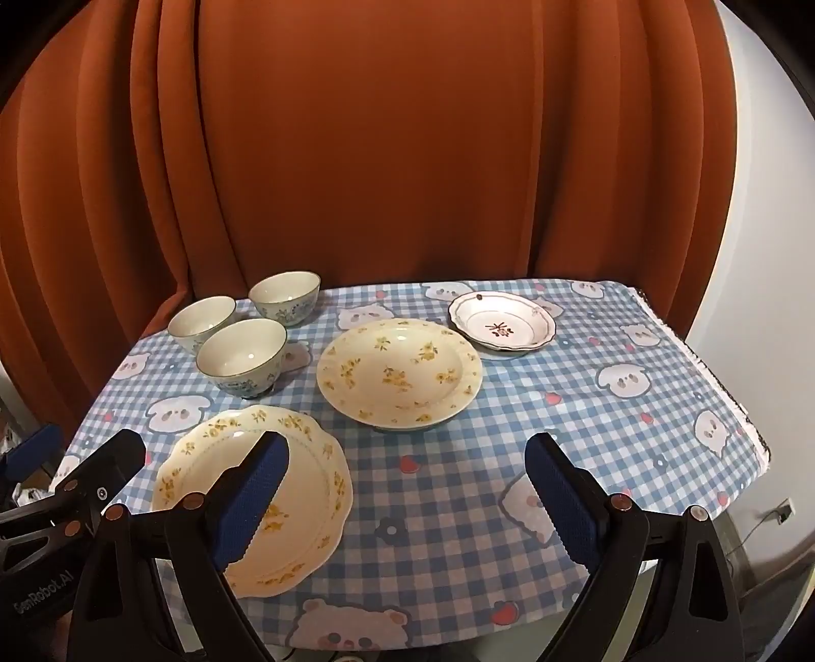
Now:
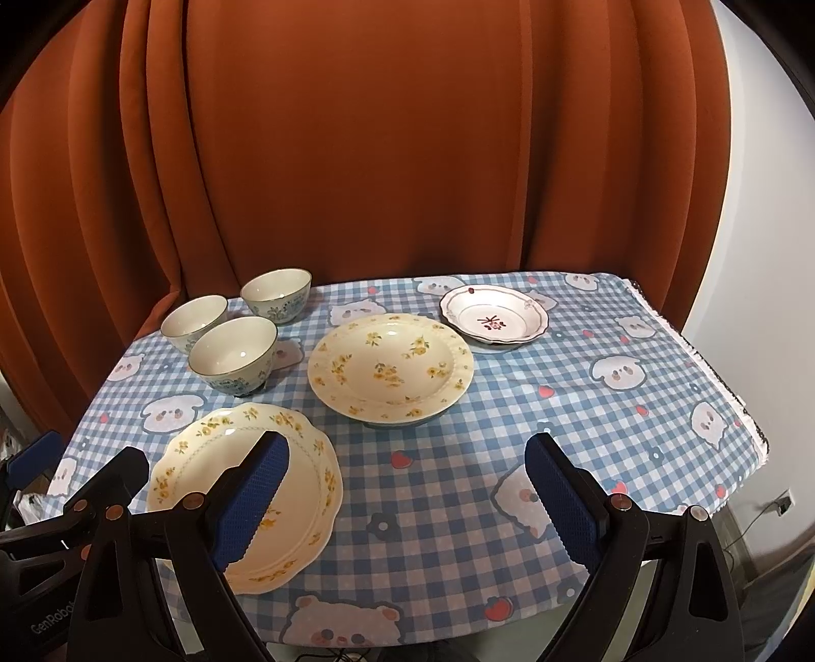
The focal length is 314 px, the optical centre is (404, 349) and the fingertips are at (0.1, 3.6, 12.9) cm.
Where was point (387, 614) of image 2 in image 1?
[395, 618]
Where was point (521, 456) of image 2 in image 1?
[524, 459]
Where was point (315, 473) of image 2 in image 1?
[323, 477]
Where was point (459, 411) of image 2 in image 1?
[467, 417]
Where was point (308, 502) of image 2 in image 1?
[316, 505]
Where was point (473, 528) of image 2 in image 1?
[481, 533]
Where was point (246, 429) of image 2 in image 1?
[253, 431]
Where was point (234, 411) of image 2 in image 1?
[242, 413]
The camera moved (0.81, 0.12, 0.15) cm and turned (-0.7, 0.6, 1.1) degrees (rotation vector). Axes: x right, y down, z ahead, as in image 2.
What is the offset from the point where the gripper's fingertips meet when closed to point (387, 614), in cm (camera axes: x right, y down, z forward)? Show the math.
Same point in image 1: (395, 618)
Lens distortion: too large to triangulate
Depth by eye ≈ 18.4 cm
Right of the camera ≈ -1.4 cm
Down from the camera ≈ 21.3 cm
From the fingertips = (right, down, depth) - fingertips = (-1.4, 21.3, 18.4) - (0.1, 3.6, 12.9) = (-1.5, 17.7, 5.5) cm
Is that point where the fingertips would close? no
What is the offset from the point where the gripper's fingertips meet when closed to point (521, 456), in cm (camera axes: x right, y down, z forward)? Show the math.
Same point in image 1: (524, 459)
Lens distortion: too large to triangulate
Depth by eye ≈ 30.7 cm
Right of the camera ≈ 12.5 cm
Down from the camera ≈ 11.5 cm
From the fingertips = (right, down, depth) - fingertips = (12.5, 11.5, 30.7) - (0.1, 3.6, 12.9) = (12.4, 7.9, 17.8) cm
Is that point where the fingertips would close? no
